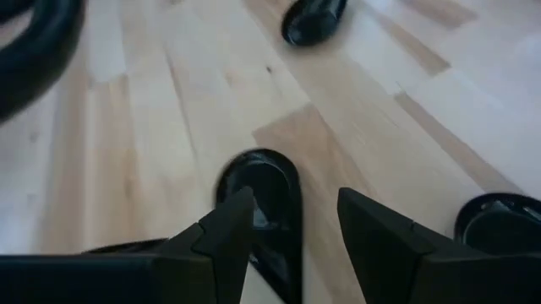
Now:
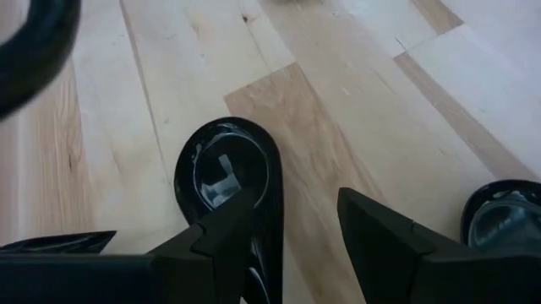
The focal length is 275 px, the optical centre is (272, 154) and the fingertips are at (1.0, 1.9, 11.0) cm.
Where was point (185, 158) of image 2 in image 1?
[222, 181]
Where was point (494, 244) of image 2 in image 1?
[484, 249]
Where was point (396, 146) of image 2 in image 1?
[398, 169]
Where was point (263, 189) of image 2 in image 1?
[286, 205]
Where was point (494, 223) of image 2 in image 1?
[483, 230]
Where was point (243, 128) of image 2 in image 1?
[268, 157]
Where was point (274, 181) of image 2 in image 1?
[295, 199]
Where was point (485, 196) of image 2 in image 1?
[474, 207]
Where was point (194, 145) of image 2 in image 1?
[228, 171]
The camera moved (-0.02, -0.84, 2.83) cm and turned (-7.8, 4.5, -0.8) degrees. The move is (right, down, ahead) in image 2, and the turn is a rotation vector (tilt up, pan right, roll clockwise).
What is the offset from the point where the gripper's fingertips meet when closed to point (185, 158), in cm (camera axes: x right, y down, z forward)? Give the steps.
Same point in image 1: (222, 181)
Lens distortion: small
With the camera's turn undone = (222, 181) rotated by (7.8, -4.5, 0.8) degrees = (199, 143)
Shift in y = 143 − 158 = -15 px
Pixels from centre = 143 − 154 = -11 px
Depth = (focal length × move down − pixels from centre × move ahead) ÷ shift = (275 × (-0.84) − (-11) × 2.83) ÷ (-15) = (-231 − (-31.13)) ÷ (-15) = -199.87 ÷ (-15) = 13.3 cm
Right of the camera = (x − centre x) × depth ÷ focal length = (185 − 272) × 13.3 ÷ 275 = -4.2 cm
Down from the camera = (y − centre y) × depth ÷ focal length = (158 − 154) × 13.3 ÷ 275 = 0.2 cm
Offset = (right, down, depth) − fingertips = (-4.2, 0.2, 13.3) − (1.0, 1.9, 11.0) = (-5.2, -1.7, 2.3) cm
Is that point where the fingertips would close? no
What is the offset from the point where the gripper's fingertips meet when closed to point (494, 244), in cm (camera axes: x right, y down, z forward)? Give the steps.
Same point in image 1: (484, 249)
Lens distortion: small
With the camera's turn undone = (484, 249) rotated by (7.8, -4.5, 0.8) degrees = (444, 207)
Shift in x = 444 − 494 = -50 px
Pixels from centre = 444 − 272 = 172 px
Depth = (focal length × move right − pixels from centre × move ahead) ÷ shift = (275 × (-0.02) − 172 × 2.83) ÷ (-50) = (-5.5 − 486.76) ÷ (-50) = -492.26 ÷ (-50) = 9.8 cm
Right of the camera ≈ 8.1 cm
Down from the camera ≈ 3.3 cm
Offset = (right, down, depth) − fingertips = (8.1, 3.3, 9.8) − (1.0, 1.9, 11.0) = (7.1, 1.4, -1.2) cm
Is that point where the fingertips would close? no
